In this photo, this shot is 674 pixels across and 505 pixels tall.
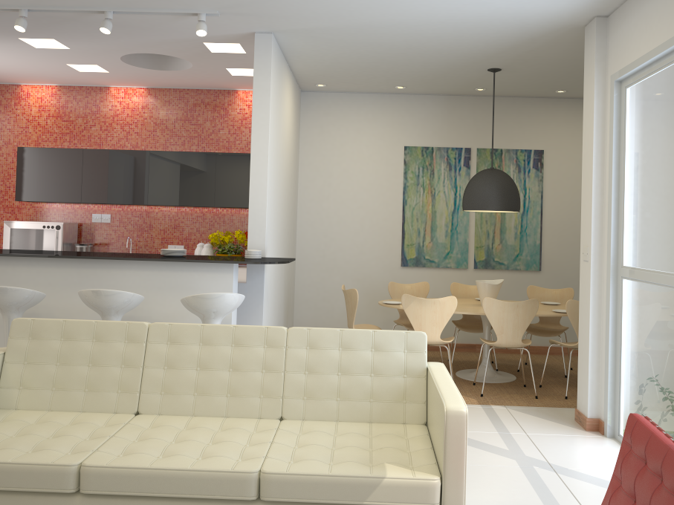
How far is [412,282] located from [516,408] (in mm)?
2777

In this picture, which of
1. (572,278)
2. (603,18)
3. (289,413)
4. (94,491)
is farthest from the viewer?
(572,278)

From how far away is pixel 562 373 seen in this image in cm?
708

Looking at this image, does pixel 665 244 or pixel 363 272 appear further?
pixel 363 272

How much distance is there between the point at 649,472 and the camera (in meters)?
2.24

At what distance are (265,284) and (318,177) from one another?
2672 mm

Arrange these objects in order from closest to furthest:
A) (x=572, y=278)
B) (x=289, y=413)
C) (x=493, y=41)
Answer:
(x=289, y=413)
(x=493, y=41)
(x=572, y=278)

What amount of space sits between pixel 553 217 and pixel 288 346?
5.37 meters

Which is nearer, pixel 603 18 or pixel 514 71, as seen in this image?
pixel 603 18

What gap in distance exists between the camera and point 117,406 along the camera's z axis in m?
3.67

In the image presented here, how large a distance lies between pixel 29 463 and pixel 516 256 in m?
6.33

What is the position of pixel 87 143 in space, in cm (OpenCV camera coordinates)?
(-316, -138, 833)

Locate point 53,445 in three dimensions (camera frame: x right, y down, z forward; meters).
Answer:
(-1.32, 0.89, 3.16)

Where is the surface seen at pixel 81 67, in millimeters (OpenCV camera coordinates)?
(-2871, -2083, 7344)

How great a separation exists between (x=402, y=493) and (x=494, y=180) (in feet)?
14.1

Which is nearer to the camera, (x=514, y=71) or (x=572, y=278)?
(x=514, y=71)

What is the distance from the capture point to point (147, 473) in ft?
9.55

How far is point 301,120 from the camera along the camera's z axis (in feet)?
26.9

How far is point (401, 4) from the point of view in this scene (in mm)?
4866

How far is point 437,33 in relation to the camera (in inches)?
218

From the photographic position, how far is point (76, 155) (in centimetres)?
799

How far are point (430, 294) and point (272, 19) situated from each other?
4124 mm

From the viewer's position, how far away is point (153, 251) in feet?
27.4
